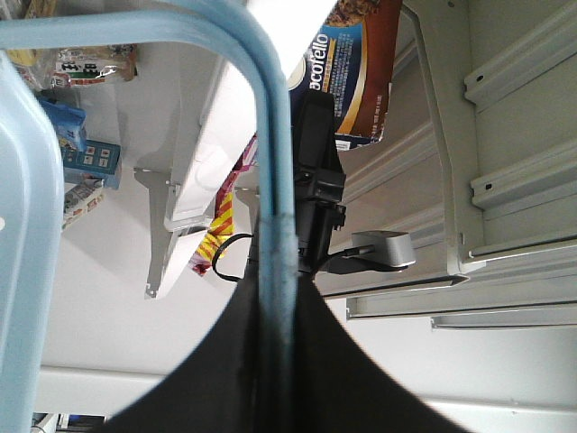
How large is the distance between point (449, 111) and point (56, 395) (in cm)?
120.4

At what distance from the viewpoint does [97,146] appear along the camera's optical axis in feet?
3.484

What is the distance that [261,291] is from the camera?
0.327 ft

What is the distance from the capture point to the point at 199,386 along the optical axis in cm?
7.0

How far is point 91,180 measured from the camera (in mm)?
1104

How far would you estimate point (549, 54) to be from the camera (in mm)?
417

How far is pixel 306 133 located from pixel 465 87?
26.0cm

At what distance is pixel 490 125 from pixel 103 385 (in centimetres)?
118.0

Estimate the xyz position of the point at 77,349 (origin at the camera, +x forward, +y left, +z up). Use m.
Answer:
(1.207, 0.541, -0.412)

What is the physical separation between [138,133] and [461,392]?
1269 millimetres

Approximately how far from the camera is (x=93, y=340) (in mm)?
1221

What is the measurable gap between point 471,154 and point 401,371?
108.4cm

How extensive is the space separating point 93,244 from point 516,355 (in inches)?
55.70

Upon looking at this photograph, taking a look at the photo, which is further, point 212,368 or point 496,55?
point 496,55

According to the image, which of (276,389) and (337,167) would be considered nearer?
(276,389)

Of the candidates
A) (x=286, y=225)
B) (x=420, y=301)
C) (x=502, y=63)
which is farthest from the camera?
(x=420, y=301)

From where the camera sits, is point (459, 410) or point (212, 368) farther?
point (459, 410)

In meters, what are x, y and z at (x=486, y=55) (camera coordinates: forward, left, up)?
(0.509, -0.235, 0.160)

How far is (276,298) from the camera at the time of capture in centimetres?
9.7

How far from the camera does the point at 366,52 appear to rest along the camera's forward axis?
37.1cm

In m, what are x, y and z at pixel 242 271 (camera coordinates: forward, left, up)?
(1.354, 0.110, -0.226)

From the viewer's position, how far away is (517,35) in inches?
18.34

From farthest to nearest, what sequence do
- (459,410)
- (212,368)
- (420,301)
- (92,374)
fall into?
(459,410), (92,374), (420,301), (212,368)
